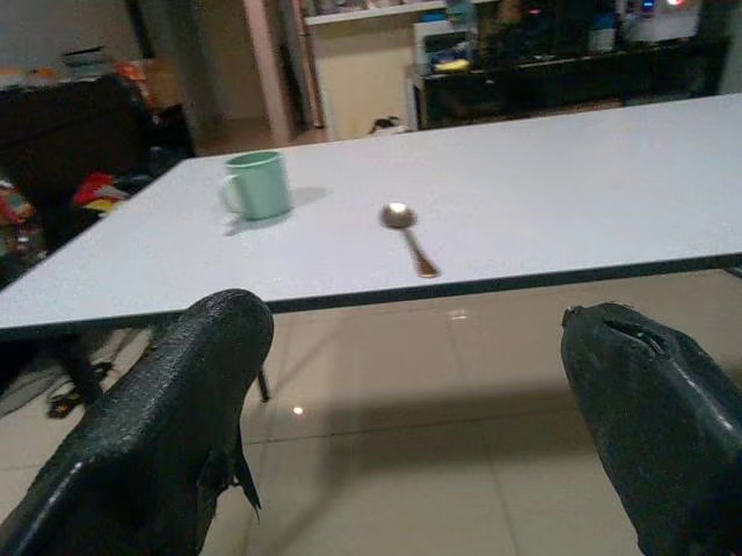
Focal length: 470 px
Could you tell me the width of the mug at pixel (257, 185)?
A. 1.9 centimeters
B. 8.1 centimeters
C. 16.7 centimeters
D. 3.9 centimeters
B
